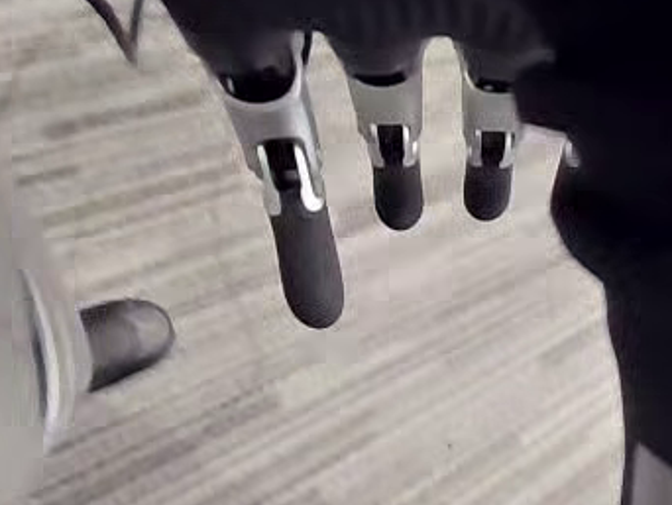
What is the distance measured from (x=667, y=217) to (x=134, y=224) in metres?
0.61

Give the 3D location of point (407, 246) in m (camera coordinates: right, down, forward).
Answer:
(0.086, -0.006, 0.714)

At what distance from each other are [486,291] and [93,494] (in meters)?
0.46

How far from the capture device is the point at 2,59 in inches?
24.05

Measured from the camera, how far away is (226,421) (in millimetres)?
637

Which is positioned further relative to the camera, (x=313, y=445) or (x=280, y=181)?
(x=313, y=445)

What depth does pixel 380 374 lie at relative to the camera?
0.69m

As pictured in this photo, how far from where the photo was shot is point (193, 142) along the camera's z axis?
2.124 ft

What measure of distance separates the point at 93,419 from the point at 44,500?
0.08 meters

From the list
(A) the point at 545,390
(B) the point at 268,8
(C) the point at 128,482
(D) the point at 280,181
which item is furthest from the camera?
(A) the point at 545,390

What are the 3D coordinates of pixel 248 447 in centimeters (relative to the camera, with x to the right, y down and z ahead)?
(-8.6, 20.2, 64.1)

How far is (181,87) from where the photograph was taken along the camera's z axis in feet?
2.13

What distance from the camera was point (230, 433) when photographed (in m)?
0.64

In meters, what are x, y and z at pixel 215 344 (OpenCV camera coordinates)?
(-0.116, 0.095, 0.640)

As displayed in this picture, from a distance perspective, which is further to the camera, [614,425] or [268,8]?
[614,425]

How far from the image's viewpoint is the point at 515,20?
0.08m

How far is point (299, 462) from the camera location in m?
0.66

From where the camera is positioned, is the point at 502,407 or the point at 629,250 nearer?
the point at 629,250

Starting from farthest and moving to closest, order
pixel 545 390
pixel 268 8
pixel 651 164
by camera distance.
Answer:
pixel 545 390 → pixel 268 8 → pixel 651 164

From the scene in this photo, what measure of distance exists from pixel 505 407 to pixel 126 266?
46.4 cm

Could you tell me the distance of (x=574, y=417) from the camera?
77.4 cm

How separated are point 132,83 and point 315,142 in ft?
1.77

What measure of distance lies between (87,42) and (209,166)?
14.5cm
